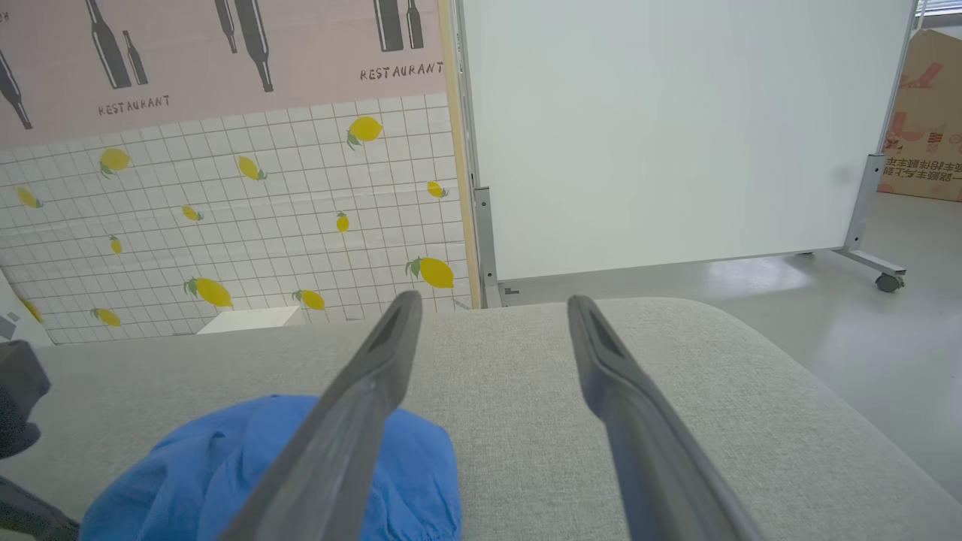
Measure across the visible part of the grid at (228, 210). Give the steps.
Actual size ≈ 48.1 cm
Endpoints: (219, 118), (238, 308)
Size in pixels = √((238 − 219)² + (308 − 118)²) = 191 px
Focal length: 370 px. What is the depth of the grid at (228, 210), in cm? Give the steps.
Distance = focal length × actual size ÷ size in pixels = 370 × 48.1 ÷ 191 = 93.2 cm
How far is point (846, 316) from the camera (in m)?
0.921
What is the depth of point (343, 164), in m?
0.847
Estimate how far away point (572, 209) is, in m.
1.060
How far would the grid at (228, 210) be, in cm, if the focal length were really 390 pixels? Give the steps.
Distance = focal length × actual size ÷ size in pixels = 390 × 48.1 ÷ 191 = 98.2 cm
